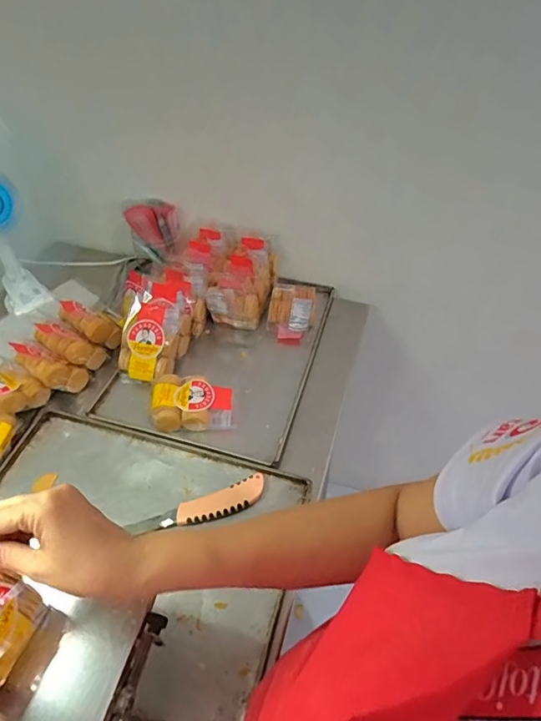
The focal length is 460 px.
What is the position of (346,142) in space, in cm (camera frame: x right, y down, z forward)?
(10.0, -28.5, 60.5)

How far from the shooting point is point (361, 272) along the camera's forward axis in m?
0.889

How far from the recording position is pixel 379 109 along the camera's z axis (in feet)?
1.650

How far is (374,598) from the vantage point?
0.889 feet

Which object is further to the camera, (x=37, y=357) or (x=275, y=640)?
(x=37, y=357)

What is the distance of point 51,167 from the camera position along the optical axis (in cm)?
96.3

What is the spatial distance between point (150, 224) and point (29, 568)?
26.36 inches

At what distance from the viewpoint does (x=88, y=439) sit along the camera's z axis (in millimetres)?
714

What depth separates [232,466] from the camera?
67.3cm

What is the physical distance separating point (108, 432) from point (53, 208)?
0.592m

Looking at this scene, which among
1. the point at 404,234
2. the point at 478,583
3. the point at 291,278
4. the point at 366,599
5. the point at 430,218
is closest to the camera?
the point at 478,583

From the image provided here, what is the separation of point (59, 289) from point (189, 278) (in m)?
0.297

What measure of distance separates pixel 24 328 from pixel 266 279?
16.72 inches

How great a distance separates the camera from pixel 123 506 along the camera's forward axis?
65.4cm

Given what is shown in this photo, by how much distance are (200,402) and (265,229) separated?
0.378 metres

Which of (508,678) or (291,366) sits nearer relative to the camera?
(508,678)

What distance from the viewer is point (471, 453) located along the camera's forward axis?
0.331 m

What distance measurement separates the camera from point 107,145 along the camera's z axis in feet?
2.966

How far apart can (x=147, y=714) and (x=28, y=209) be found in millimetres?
977

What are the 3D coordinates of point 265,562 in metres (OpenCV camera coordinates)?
(-0.004, 0.156, 0.357)

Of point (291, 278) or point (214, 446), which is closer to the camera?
point (214, 446)

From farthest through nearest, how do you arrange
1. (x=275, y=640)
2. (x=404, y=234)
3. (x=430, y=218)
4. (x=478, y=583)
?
(x=404, y=234), (x=430, y=218), (x=275, y=640), (x=478, y=583)

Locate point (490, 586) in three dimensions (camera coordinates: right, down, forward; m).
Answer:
(0.103, 0.106, 0.218)
